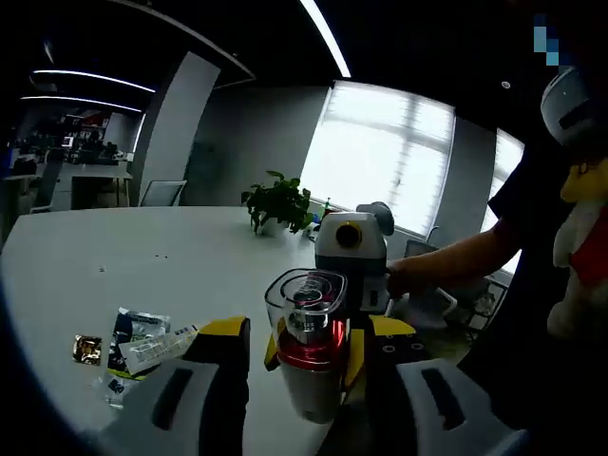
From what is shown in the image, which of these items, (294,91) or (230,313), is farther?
(294,91)

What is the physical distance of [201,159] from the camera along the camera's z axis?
3.281 meters

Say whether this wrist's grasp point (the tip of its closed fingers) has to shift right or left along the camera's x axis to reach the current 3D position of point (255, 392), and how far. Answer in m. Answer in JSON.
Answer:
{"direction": "left", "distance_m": 0.081}

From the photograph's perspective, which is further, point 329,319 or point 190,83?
point 190,83

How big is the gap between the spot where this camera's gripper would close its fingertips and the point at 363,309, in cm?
6.0

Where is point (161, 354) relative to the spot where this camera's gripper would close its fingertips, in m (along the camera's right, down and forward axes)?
(-0.228, 0.150, 0.078)

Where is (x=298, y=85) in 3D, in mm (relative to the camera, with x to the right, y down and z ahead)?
(-151, -2191, 2554)

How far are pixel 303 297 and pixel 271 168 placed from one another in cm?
286.2

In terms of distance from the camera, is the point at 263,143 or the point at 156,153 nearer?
the point at 156,153

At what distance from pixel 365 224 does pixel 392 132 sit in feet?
8.316

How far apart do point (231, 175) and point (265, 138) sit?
2.712 feet

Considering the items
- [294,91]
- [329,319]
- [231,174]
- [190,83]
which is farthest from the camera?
[231,174]

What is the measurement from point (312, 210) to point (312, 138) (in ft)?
3.249

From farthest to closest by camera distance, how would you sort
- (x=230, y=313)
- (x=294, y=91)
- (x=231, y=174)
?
1. (x=231, y=174)
2. (x=294, y=91)
3. (x=230, y=313)

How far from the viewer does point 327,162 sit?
2.538m

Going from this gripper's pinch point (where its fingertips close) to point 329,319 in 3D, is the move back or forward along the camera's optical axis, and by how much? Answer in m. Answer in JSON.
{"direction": "back", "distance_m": 0.024}

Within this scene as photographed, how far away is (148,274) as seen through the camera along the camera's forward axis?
15.61 inches

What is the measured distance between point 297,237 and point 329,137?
6.029 feet

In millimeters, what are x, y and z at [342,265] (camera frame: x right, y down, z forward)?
(36, 41, 208)

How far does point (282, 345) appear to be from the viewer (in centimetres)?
10.4

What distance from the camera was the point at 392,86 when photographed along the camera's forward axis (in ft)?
6.724

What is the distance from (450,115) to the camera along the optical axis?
6.044 ft

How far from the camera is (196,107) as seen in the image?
223.9 centimetres

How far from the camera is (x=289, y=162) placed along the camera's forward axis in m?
2.672

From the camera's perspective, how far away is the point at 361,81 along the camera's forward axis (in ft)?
7.218

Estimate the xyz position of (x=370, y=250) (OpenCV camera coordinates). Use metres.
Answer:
(0.062, 0.023, 0.195)

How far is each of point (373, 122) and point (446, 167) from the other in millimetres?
1093
